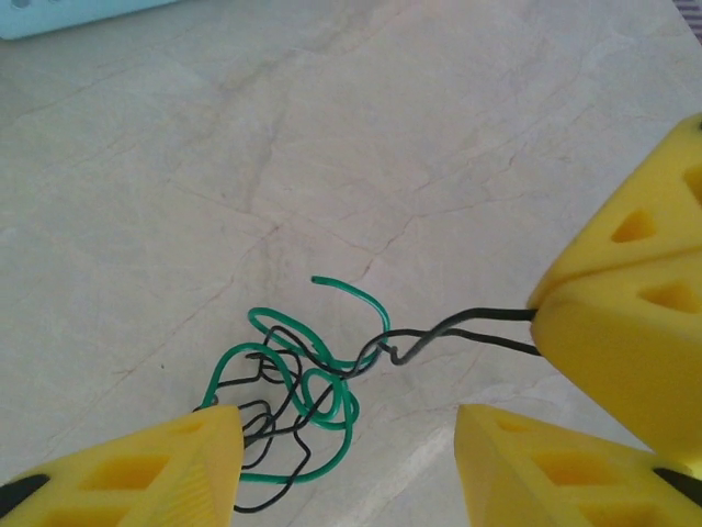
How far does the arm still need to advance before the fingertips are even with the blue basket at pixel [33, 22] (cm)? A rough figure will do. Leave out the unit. 16
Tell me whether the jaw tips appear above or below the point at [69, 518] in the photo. above
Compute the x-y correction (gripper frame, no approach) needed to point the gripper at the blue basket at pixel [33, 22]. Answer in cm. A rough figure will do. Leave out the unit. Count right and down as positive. [-14, -9]
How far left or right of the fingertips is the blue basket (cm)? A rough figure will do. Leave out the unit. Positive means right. -14
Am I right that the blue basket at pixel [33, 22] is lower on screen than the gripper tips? no
